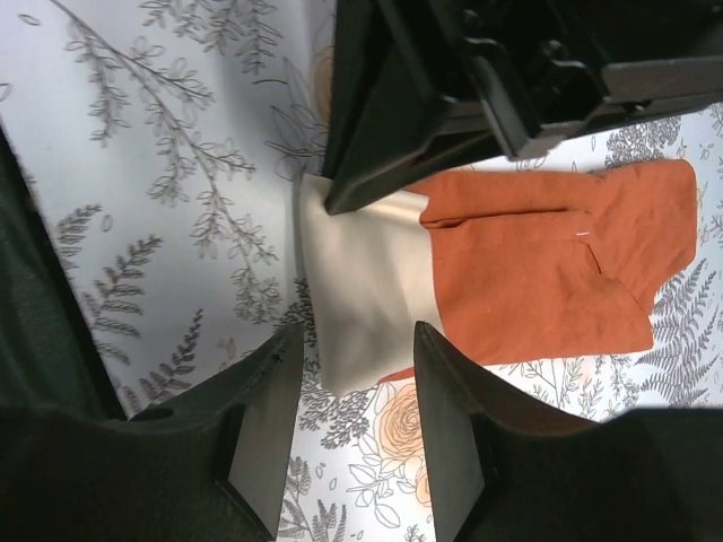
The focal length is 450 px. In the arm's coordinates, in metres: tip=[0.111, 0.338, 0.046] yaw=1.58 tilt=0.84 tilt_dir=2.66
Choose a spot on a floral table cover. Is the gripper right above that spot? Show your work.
Floral table cover: pixel (166, 121)
Spot straight below the gripper: (332, 318)
Offset right in the image ≈ -0.053 m
Offset up in the image ≈ 0.069 m
Image right, in the arm's axes = (cos(yaw), sin(yaw)) = (cos(1.58), sin(1.58)) = (-0.009, 1.000)
Image up, in the arm's axes = (-sin(yaw), cos(yaw)) = (-1.000, -0.009)
Move = offset right · image right + offset up · image up = -0.053 · (-0.009, 1.000) + 0.069 · (-1.000, -0.009) = (-0.069, -0.054) m
Goal = tip + move = (0.111, 0.338) + (-0.069, -0.054) = (0.042, 0.284) m
Length of the move = √((-0.069)² + (-0.054)²) = 0.088 m
Lined up (within 0.02 m)? 0.088 ≥ 0.02, so no
